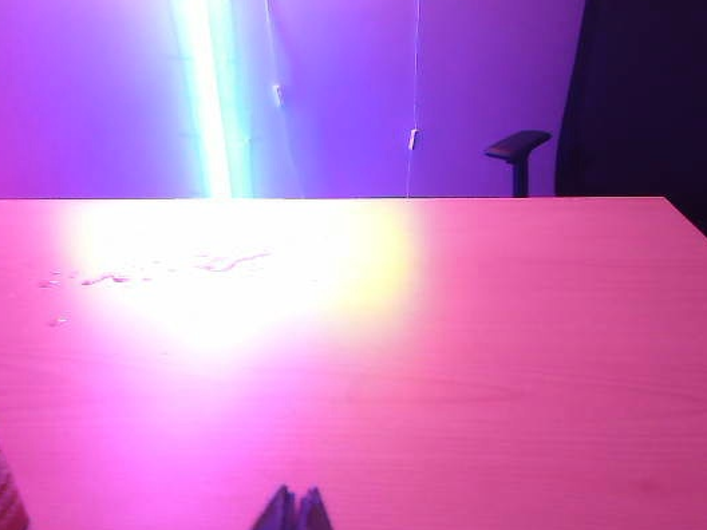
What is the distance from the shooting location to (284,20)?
175.6 cm

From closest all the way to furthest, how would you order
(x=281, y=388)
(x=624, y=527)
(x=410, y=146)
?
(x=624, y=527), (x=281, y=388), (x=410, y=146)

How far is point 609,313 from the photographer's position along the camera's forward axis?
0.464m

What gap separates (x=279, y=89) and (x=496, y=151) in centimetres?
74.8

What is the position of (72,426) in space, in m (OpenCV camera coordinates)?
(-0.169, 0.098, 0.369)

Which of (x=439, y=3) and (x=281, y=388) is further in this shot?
(x=439, y=3)

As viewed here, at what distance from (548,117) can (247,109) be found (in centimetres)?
89.2

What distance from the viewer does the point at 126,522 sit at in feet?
0.987

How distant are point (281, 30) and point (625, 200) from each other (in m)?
1.337

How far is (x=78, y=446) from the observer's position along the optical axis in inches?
13.91

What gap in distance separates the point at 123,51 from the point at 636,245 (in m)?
1.689

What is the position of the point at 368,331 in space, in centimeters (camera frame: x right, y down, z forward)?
(1.2, 5.0, 45.4)

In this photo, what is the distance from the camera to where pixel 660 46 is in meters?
1.403

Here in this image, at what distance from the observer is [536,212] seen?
0.665 metres

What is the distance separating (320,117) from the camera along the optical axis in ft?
6.073

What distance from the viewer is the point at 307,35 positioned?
1.764m

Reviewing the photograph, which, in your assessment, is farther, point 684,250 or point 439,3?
point 439,3

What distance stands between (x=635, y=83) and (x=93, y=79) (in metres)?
1.521

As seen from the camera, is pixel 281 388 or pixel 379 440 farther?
pixel 281 388

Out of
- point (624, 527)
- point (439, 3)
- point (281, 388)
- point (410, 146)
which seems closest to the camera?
point (624, 527)

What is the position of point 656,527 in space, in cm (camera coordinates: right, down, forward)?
(14.2, 12.3, 28.3)

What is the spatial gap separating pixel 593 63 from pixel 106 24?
135.7 cm

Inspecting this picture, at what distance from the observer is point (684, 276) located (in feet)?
1.686
